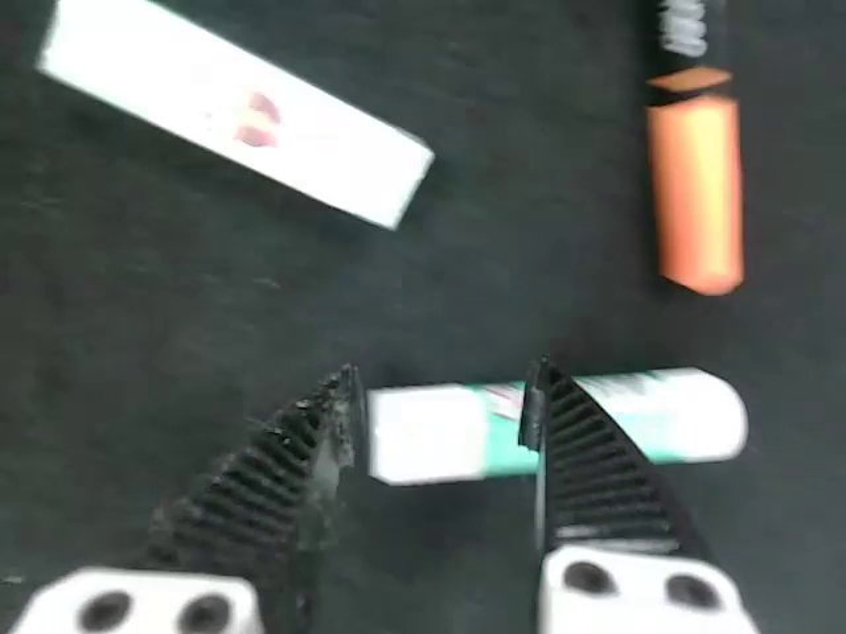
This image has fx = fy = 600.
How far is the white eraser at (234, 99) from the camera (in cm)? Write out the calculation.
Actual size ≈ 1.9 cm
Edges: (211, 150), (256, 54)
Size in pixels = √((256 - 211)² + (150 - 54)²) = 106 px
Depth = focal length · actual size / size in pixels = 600 · 1.9 / 106 = 10.8 cm
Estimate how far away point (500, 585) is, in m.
0.170
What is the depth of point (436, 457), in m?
0.135
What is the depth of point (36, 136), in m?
0.117
